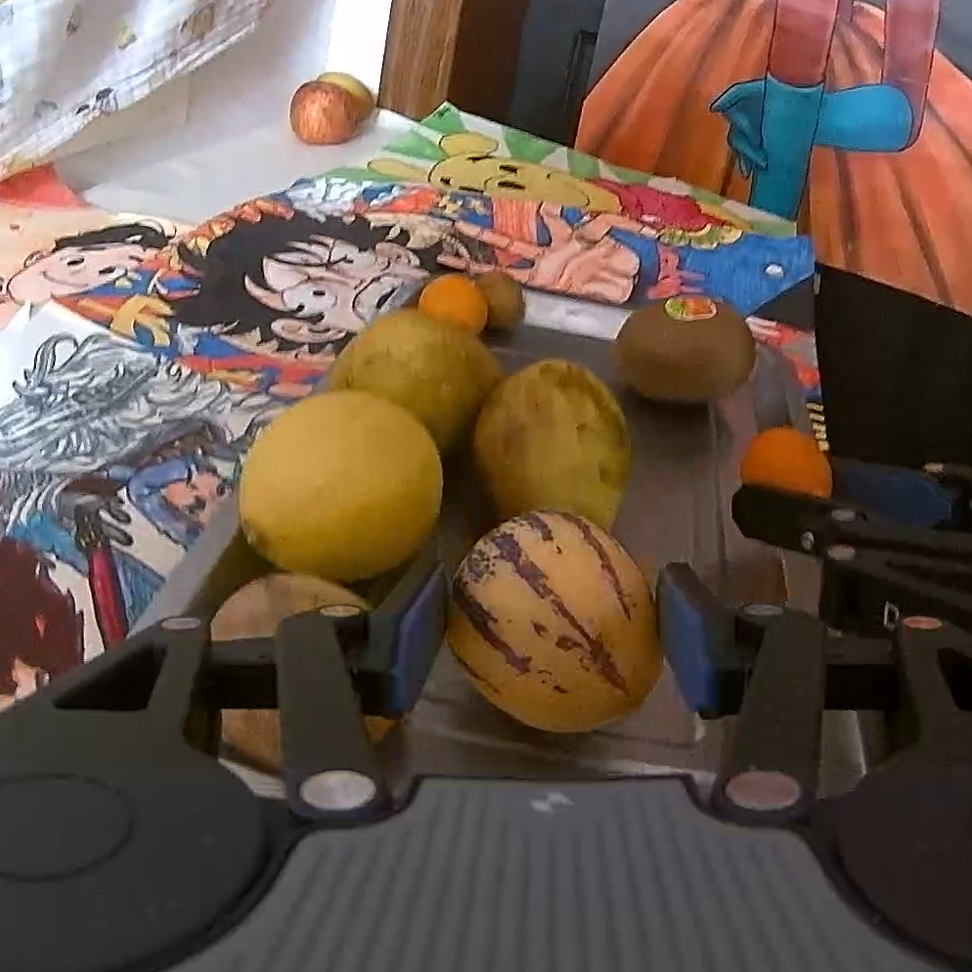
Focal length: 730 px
Q1. Tell me which of the yellow melon near (552, 628) and the orange near (786, 460) sits nearer to the lens.
A1. yellow melon

Q2. In the real world, how wide is the yellow melon near (552, 628) in cm? No need to be exact. Just the number.
A2. 4

